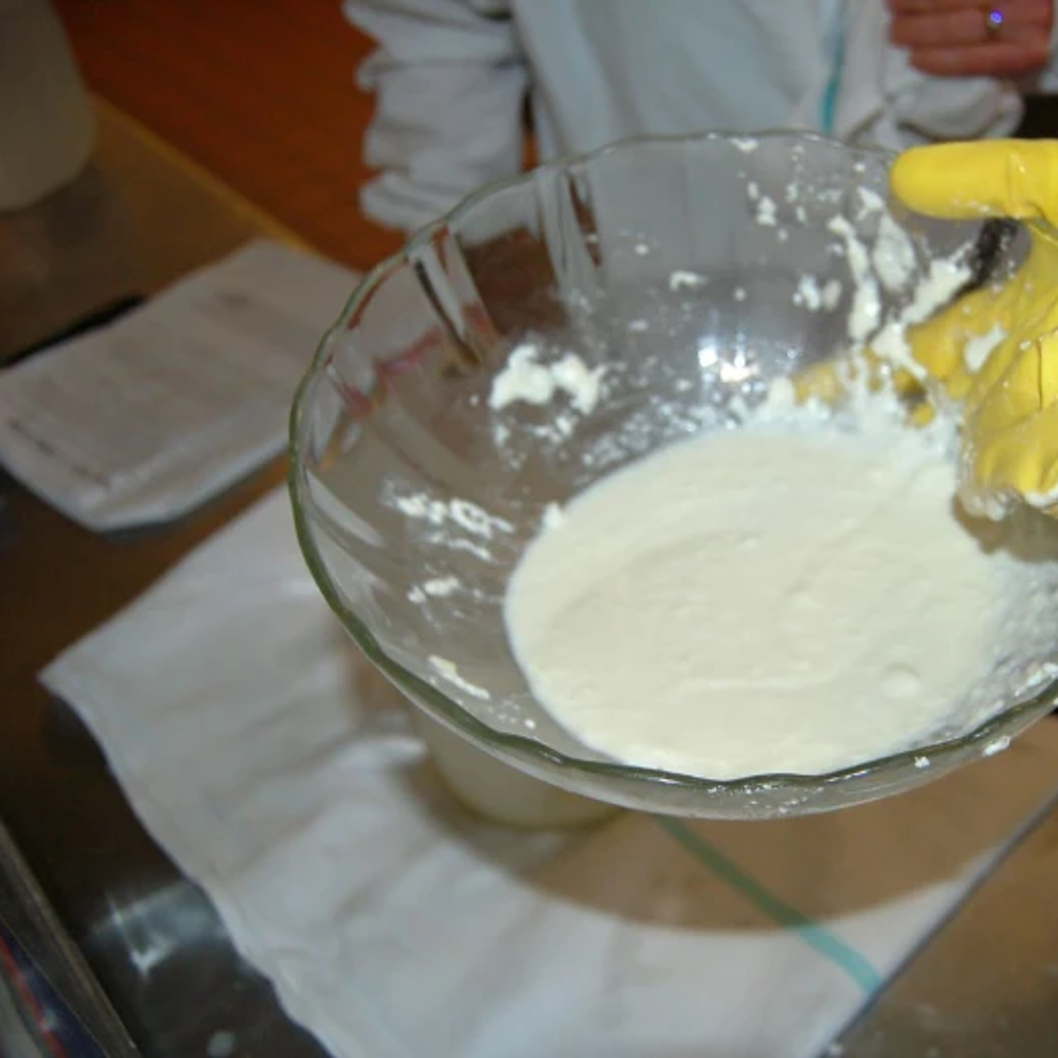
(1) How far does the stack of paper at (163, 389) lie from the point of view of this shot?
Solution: roughly 70.7 centimetres
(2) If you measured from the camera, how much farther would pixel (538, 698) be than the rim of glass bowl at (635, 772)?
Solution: roughly 7.8 centimetres
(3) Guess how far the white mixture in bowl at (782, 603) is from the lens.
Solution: roughly 49.4 centimetres
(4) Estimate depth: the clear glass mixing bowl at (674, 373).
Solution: roughly 59.4 centimetres
